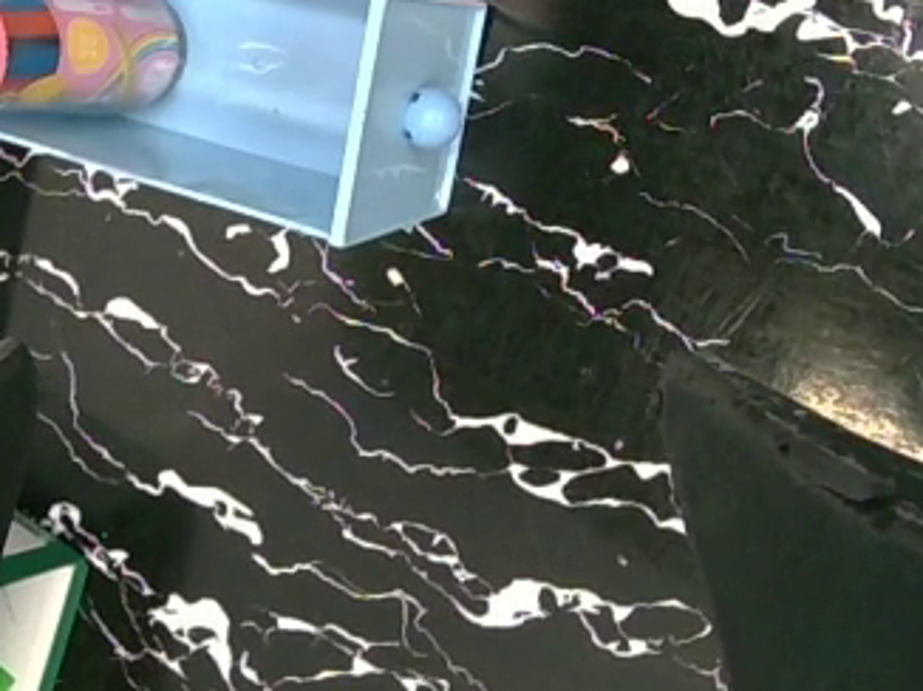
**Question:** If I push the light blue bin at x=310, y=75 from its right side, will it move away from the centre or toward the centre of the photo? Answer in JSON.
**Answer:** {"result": "away from the centre"}

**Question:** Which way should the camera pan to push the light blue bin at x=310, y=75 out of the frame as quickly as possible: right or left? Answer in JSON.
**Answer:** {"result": "right"}

